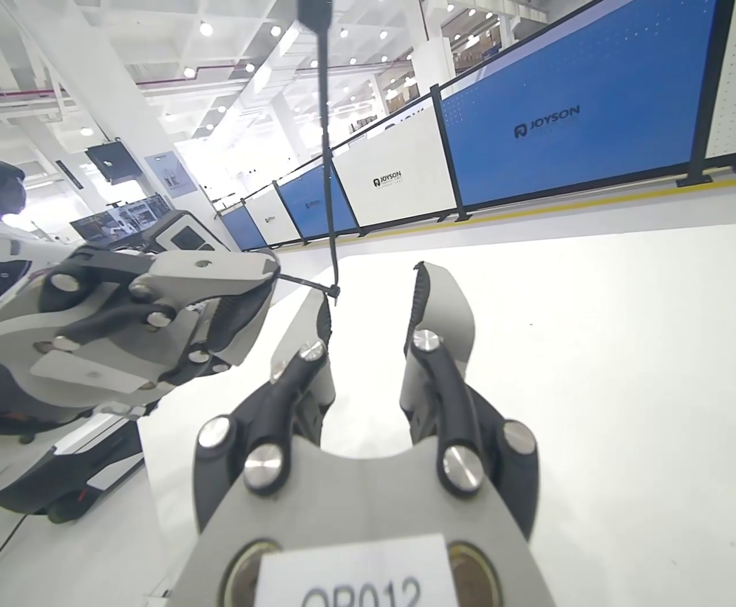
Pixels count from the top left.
Q1. What is the distance between the surface at (169, 57) and the surface at (664, 410), measured point to point? Answer in feet. Roughly is fine. Return JSON.
A1. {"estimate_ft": 18}

Q2. What is the distance between the surface at (215, 22) and the surface at (120, 23), measured point to point? Answer in feet. Roughly is fine. Return JSON.
A2. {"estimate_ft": 3}

Q3. What is the distance between the surface at (183, 108) and the surface at (646, 456), measured point to point? Answer in feet. Roughly is fine. Return JSON.
A3. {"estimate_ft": 20}

Q4. what depth is the surface at (169, 57) at
Answer in feet. Roughly is fine. Return JSON.
A4. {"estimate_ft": 12}

Q5. Camera-to-surface at (215, 22) range? Answer in feet. Roughly is fine. Return JSON.
A5. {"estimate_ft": 11}

Q6. Need to know the nearer one: the surface at (664, 410) or the surface at (167, 50). Return JSON.
A6. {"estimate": "surface at (664, 410)"}

Q7. So which is further, the surface at (183, 108) or the surface at (646, 456)? Return JSON.
A7. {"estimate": "surface at (183, 108)"}

